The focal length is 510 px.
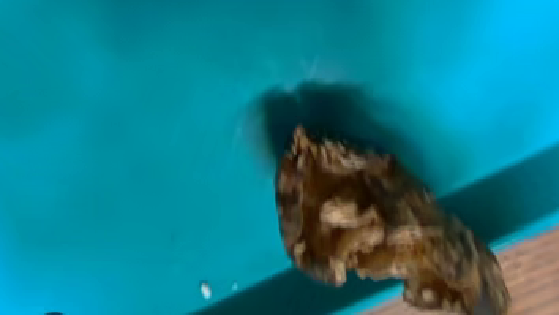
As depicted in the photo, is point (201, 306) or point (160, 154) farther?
point (201, 306)

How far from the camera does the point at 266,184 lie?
0.455 feet

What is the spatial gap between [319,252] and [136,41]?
0.203 feet

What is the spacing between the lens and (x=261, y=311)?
15.6cm

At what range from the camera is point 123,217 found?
14.2 cm

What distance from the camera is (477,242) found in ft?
0.390

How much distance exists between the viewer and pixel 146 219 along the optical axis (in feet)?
0.468

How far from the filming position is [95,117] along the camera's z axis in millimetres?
125

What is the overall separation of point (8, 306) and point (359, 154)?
0.115 metres

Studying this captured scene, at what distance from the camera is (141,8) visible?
111 millimetres

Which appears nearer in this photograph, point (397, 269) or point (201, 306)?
point (397, 269)

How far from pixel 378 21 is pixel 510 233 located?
0.069 meters

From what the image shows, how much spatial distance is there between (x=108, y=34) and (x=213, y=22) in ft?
0.074

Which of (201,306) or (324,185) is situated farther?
(201,306)

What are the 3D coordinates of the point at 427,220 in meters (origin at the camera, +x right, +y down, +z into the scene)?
(0.034, 0.014, 0.115)

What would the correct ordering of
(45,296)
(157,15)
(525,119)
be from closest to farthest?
(157,15) < (525,119) < (45,296)

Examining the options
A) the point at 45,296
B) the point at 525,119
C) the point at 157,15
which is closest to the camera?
the point at 157,15

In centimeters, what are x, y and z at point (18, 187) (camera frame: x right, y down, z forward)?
(-6.5, 0.8, 13.4)

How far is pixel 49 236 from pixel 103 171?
2.7 cm

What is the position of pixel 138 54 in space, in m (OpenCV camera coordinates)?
(-0.031, -0.023, 0.116)

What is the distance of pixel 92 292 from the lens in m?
0.157

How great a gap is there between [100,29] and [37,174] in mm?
43

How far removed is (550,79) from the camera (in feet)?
0.415
